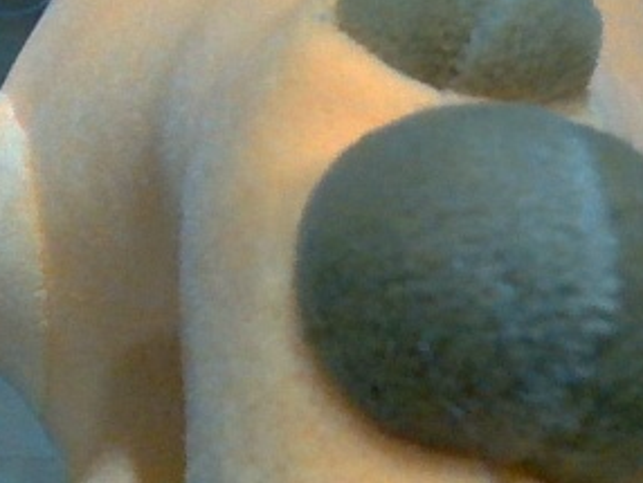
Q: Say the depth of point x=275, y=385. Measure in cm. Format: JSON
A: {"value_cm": 6.2}
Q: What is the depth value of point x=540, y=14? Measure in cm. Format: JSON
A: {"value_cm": 6.6}
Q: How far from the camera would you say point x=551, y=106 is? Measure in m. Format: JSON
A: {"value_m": 0.067}
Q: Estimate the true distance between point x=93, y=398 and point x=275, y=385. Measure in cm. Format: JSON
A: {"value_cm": 7.1}
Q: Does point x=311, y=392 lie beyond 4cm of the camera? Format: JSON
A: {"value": true}
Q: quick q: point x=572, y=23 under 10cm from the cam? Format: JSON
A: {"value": true}
